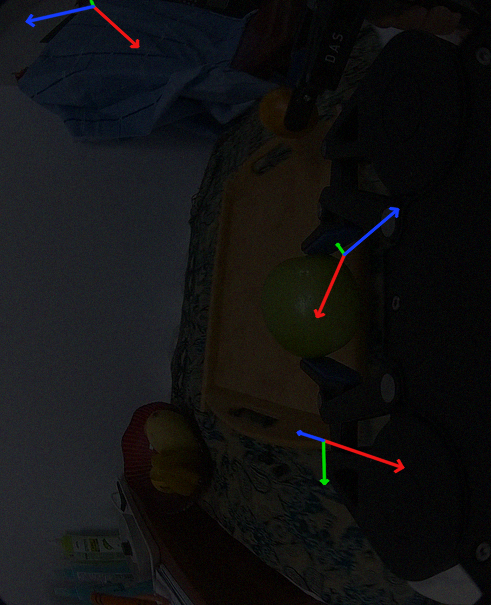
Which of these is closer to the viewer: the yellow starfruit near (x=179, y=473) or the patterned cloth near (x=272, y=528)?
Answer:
the patterned cloth
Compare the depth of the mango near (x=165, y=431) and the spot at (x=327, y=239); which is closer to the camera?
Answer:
the spot at (x=327, y=239)
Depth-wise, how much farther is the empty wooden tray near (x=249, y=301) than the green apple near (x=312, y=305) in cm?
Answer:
24.8 cm
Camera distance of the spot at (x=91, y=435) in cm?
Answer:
56.9 cm
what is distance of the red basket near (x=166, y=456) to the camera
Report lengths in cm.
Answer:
38.1 cm
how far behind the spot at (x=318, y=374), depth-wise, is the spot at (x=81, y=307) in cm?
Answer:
47.2 cm
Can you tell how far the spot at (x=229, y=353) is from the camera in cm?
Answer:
39.7 cm
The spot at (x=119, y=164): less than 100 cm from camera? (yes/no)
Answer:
yes
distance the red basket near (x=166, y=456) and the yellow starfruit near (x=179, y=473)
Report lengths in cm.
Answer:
3.4 cm
